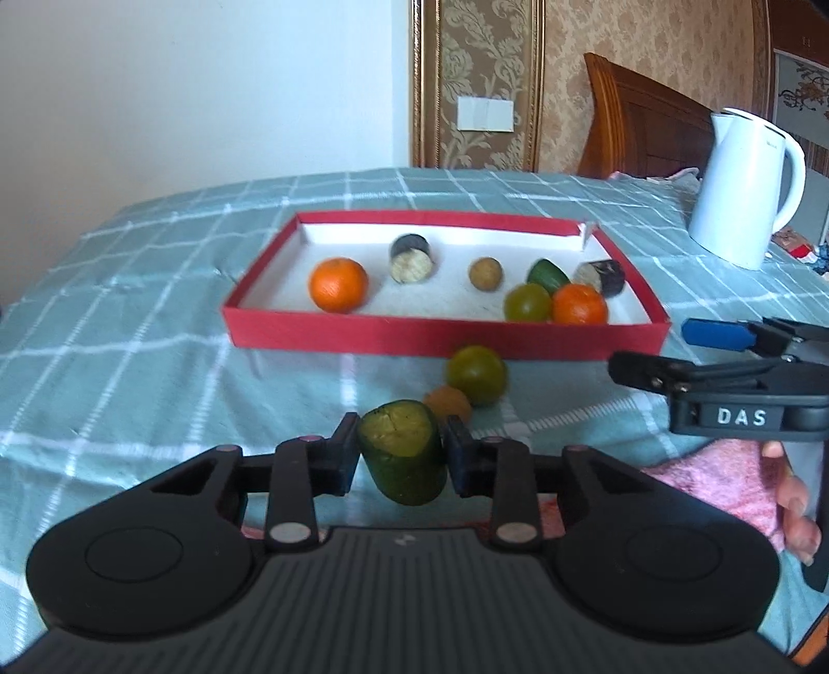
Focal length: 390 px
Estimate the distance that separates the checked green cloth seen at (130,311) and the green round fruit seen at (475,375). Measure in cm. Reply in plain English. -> A straight line from the checked green cloth seen at (130,311) to the green round fruit seen at (475,375) would be 31.1 cm long.
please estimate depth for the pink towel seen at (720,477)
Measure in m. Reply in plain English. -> The distance from the camera to the pink towel seen at (720,477) is 0.145 m.
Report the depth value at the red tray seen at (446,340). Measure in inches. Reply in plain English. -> From where the picture was taken, the red tray seen at (446,340) is about 9.4 in away.
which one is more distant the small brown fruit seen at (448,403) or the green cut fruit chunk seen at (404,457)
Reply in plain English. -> Out of the small brown fruit seen at (448,403) and the green cut fruit chunk seen at (404,457), the one further from the camera is the small brown fruit.
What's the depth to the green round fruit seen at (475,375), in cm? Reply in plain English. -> The distance between the lens and the green round fruit seen at (475,375) is 20.4 cm.
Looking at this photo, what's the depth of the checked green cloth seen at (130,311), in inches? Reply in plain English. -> The range from the camera to the checked green cloth seen at (130,311) is 11.6 in.
